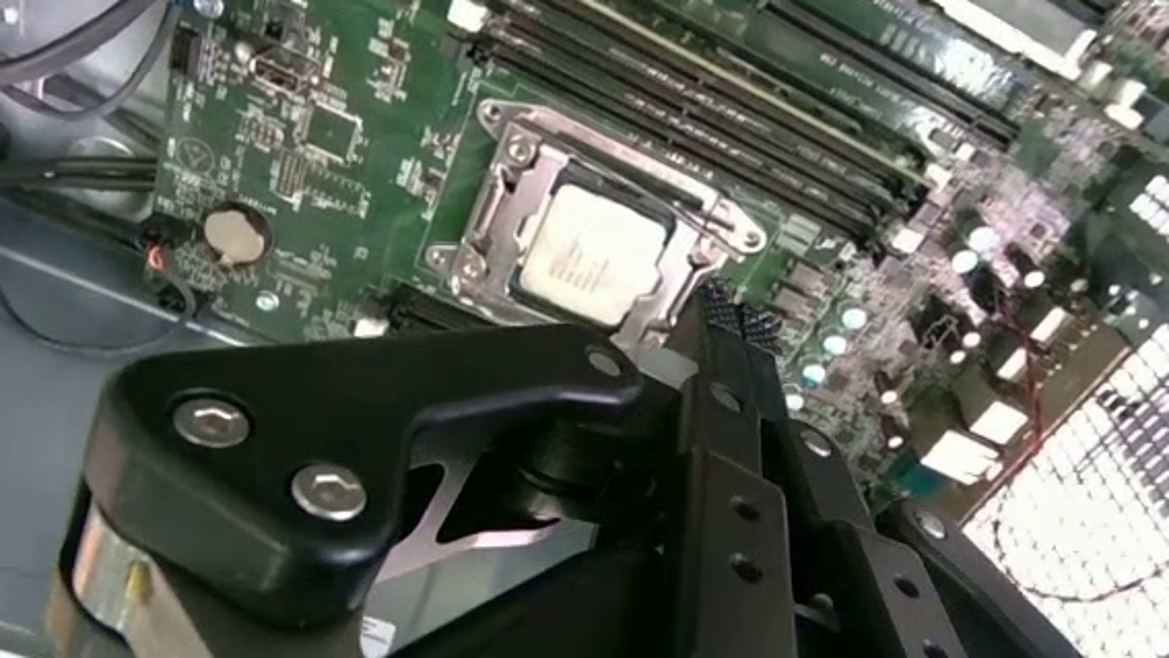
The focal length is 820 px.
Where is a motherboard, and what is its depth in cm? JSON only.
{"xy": [846, 118], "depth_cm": 25.2}
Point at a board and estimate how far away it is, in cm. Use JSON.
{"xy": [363, 166], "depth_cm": 26.9}
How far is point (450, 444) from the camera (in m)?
0.093
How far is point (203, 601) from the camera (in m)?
0.070
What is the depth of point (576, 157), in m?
0.258
